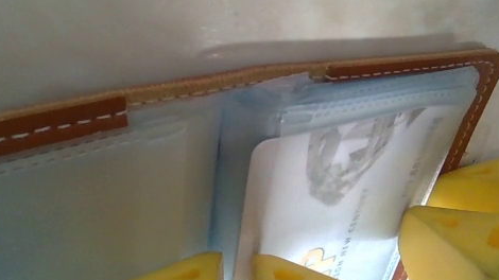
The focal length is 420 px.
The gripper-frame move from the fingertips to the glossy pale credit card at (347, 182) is 24 millimetres to the right, 19 millimetres up and 8 millimetres forward.
